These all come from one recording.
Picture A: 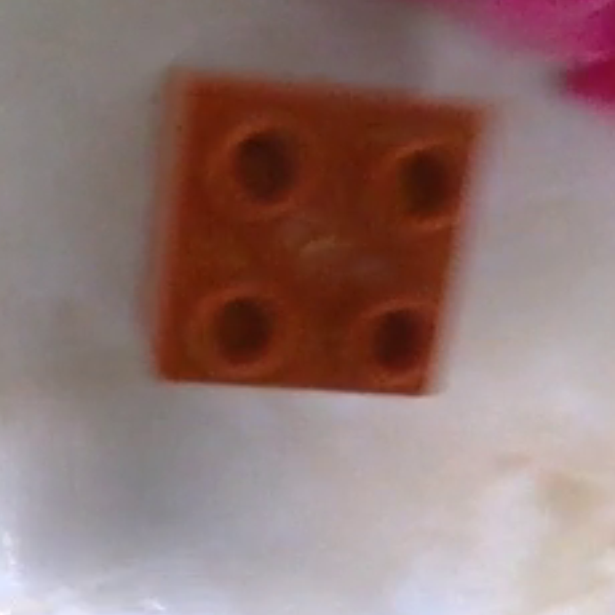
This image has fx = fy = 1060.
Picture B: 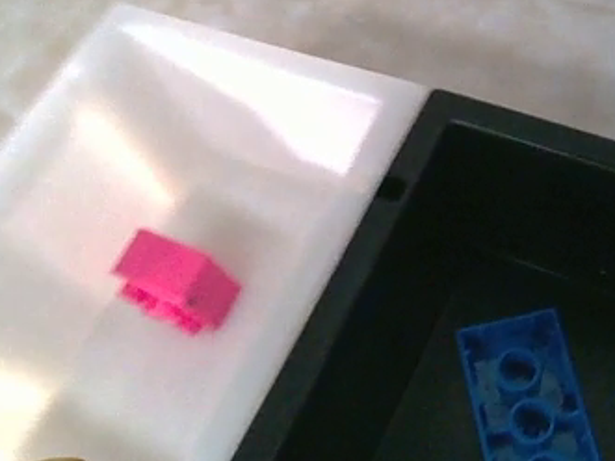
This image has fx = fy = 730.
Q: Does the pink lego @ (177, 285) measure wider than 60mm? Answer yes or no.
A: No
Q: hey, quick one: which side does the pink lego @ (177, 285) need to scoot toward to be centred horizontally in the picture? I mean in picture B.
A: right
